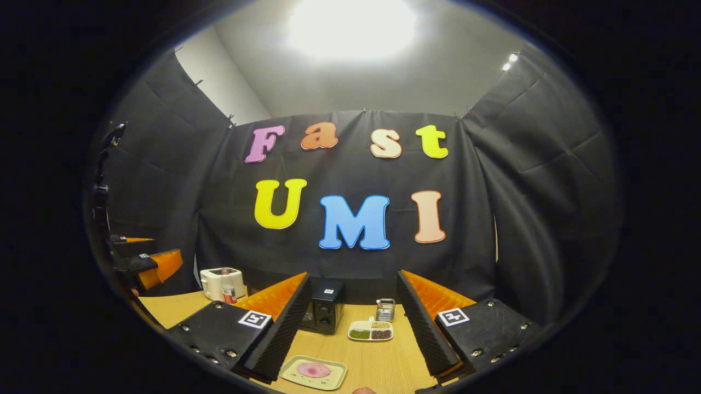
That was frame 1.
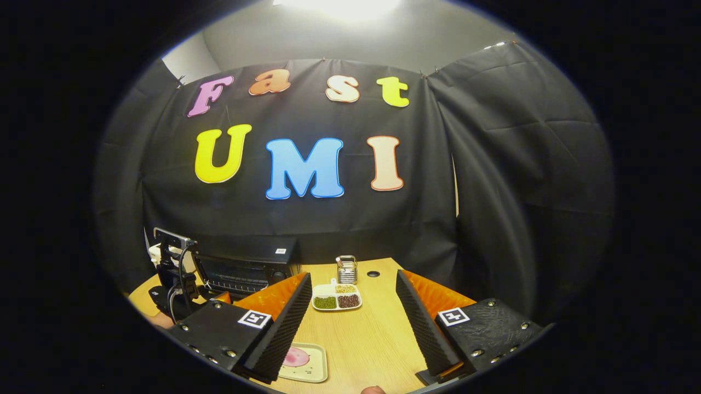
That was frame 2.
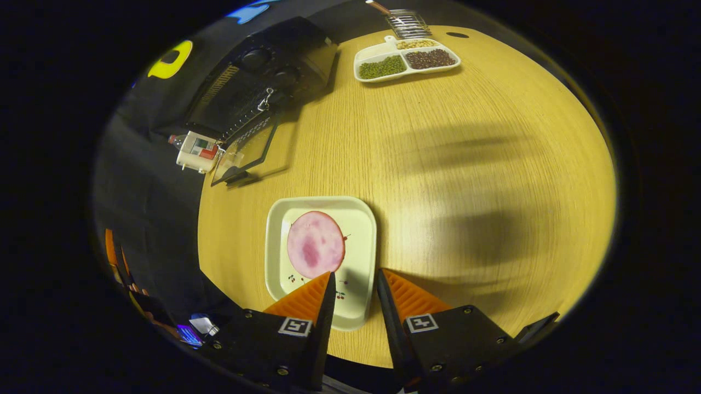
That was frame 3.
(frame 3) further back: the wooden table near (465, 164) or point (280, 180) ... point (280, 180)
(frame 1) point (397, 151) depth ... 93.7 centimeters
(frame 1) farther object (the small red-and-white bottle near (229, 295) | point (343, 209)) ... point (343, 209)
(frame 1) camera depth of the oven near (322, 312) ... 43.9 centimeters
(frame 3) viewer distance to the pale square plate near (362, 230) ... 15.4 centimeters
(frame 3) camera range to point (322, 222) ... 17.3 centimeters
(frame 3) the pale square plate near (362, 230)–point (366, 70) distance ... 24.5 centimeters
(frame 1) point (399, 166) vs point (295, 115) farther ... point (295, 115)
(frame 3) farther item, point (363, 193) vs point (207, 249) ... point (207, 249)
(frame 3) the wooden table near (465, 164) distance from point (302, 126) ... 23.0 centimeters
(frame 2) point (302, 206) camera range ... 71.8 centimeters
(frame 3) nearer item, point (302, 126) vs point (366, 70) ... point (366, 70)
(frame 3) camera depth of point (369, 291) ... 12.6 centimeters
